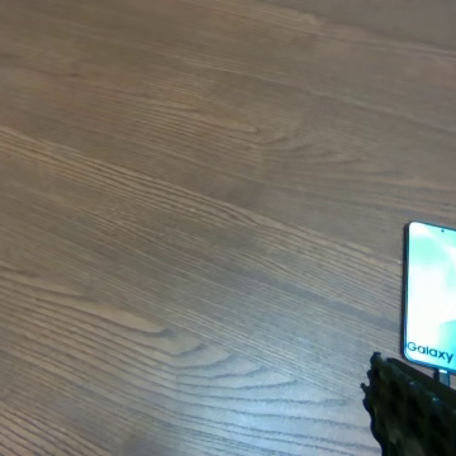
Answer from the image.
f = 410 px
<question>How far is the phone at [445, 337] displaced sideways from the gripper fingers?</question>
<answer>0.264m to the right</answer>
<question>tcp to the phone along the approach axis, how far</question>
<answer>0.244m</answer>
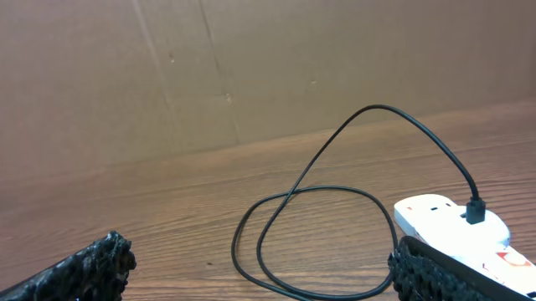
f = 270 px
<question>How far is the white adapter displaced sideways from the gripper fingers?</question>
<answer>0.181m to the right</answer>
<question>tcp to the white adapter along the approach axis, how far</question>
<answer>0.100m</answer>
